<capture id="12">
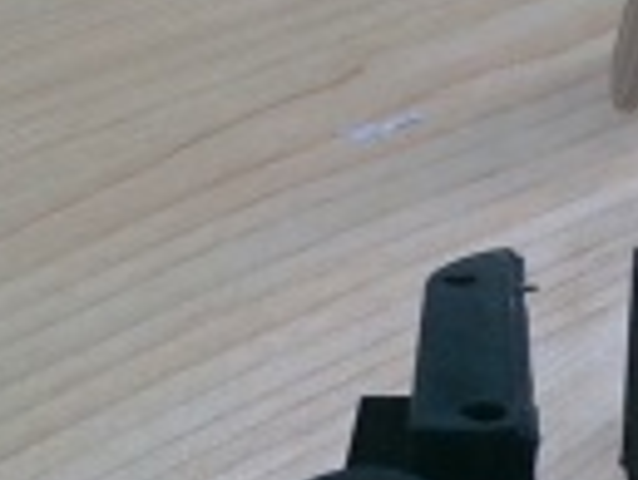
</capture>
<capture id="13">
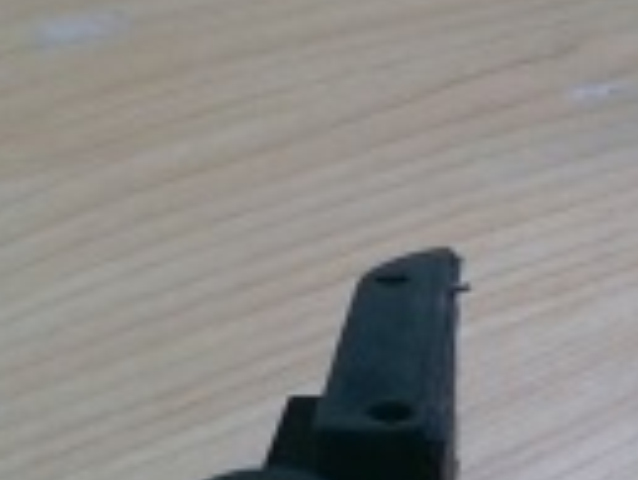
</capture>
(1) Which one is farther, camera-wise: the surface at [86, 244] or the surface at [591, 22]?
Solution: The surface at [591, 22], it's more distant.
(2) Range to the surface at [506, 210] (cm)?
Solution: 21.9 cm, roughly.
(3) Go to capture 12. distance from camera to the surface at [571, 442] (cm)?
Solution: It's roughly 15.8 cm from the lens.
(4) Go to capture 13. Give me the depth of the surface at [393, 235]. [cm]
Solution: It's 21.3 cm away.
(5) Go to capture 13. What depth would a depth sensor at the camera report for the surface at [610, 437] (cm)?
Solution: Its depth is about 17.2 cm.
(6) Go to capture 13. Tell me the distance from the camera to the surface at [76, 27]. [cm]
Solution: It's about 27.3 cm away.
